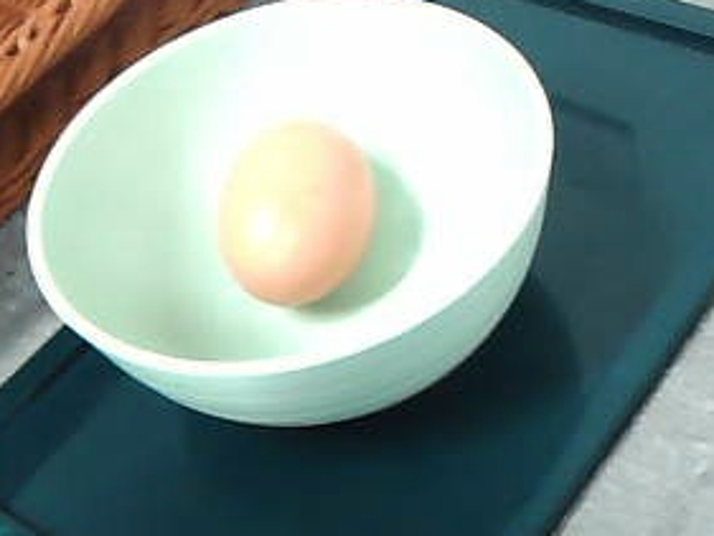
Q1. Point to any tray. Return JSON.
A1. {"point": [666, 156]}

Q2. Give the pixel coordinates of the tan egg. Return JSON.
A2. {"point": [296, 214]}

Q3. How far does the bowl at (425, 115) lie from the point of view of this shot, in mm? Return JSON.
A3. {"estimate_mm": 330}

